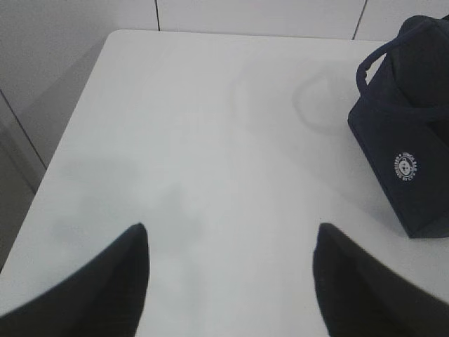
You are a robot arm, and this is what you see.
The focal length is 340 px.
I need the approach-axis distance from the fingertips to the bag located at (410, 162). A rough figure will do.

~22 cm

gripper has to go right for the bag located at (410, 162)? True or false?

true

